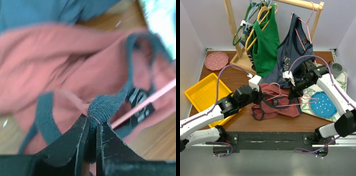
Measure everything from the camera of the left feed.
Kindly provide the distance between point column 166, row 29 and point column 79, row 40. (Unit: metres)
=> ~0.220 m.
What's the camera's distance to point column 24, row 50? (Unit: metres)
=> ~0.277 m.
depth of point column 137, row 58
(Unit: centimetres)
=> ~32.1 cm.
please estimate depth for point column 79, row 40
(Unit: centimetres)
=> ~31.0 cm.
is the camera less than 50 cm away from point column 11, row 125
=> Yes.
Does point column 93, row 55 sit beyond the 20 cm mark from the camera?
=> Yes.
